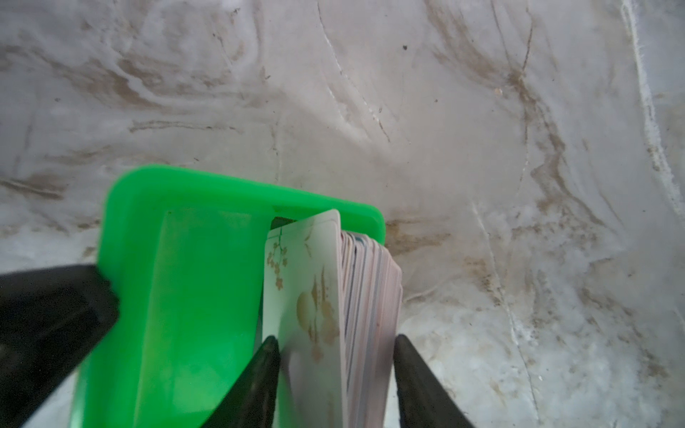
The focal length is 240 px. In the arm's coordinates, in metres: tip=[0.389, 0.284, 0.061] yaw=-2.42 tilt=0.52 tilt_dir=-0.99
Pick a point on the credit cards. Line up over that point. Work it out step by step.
Credit cards: at (366, 282)
Where the gripper would land: (334, 349)
Offset right in the picture ≈ 0.010 m
Offset up in the picture ≈ 0.028 m
Picture right, in the arm's axes = (cos(yaw), sin(yaw)) = (cos(-2.42), sin(-2.42)) = (-0.751, -0.661)
Picture up, in the arm's axes = (-sin(yaw), cos(yaw)) = (0.661, -0.751)
Move = offset right · picture right + offset up · picture up = 0.010 · (-0.751, -0.661) + 0.028 · (0.661, -0.751) = (0.011, -0.028) m
Goal = tip + move = (0.389, 0.284) + (0.011, -0.028) = (0.400, 0.256) m
Distance to move = √(0.011² + (-0.028)²) = 0.030 m
Lined up before moving (within 0.02 m)? 0.030 ≥ 0.02, so no
